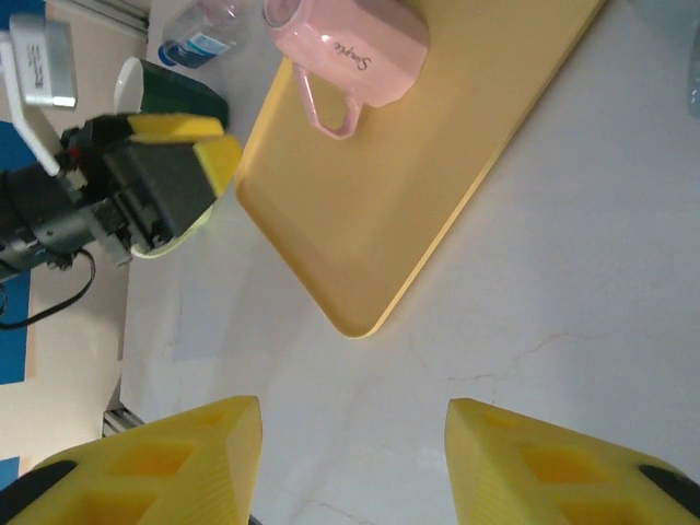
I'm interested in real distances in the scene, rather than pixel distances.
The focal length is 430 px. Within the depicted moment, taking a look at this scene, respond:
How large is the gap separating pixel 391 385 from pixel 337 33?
0.266 m

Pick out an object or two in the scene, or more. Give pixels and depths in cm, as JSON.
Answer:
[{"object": "counter", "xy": [569, 273], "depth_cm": 26.3}]

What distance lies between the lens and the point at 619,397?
0.242m

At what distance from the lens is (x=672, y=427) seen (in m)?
0.226

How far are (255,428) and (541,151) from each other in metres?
0.260

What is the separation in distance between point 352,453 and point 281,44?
1.091 feet

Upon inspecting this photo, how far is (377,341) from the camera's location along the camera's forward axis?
36.3 centimetres

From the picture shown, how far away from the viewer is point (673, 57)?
0.231 meters

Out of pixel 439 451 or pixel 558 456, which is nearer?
pixel 558 456

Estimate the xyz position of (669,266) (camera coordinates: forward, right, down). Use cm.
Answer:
(22.9, 17.3, 0.2)

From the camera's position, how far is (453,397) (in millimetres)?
313

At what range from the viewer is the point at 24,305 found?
0.693 meters

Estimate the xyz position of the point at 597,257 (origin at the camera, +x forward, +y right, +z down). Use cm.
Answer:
(25.3, 14.8, -0.3)

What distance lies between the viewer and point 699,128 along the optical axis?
223 millimetres

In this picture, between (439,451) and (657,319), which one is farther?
(439,451)

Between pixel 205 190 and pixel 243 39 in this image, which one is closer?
pixel 205 190

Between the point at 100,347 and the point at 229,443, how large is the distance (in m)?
0.846

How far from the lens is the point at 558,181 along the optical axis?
270 millimetres
